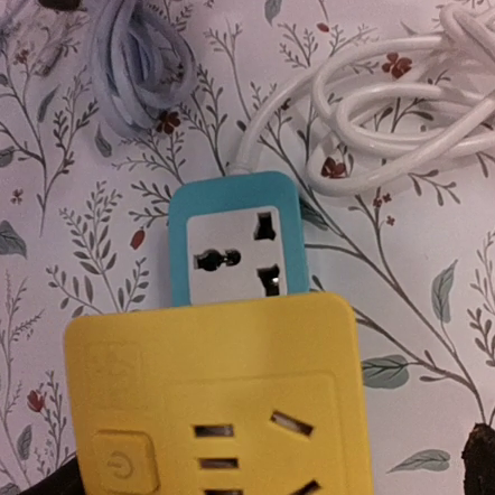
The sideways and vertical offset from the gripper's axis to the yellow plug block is 14 mm left and 35 mm up.
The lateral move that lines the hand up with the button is 34 mm left.
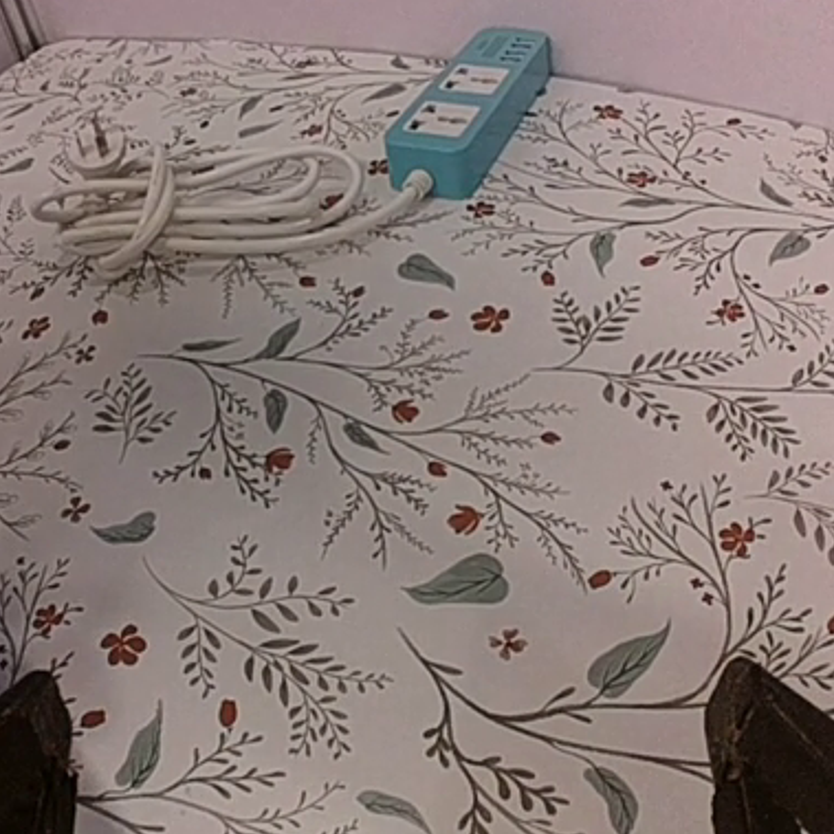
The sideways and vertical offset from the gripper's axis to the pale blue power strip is 42 mm right and 23 mm up.
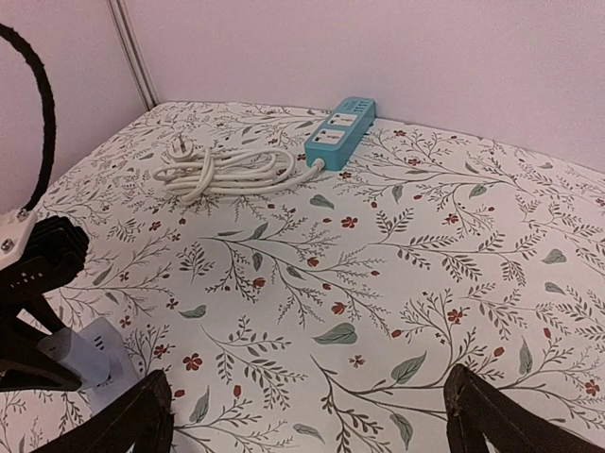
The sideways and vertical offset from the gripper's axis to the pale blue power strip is 42 mm right and 22 mm up.
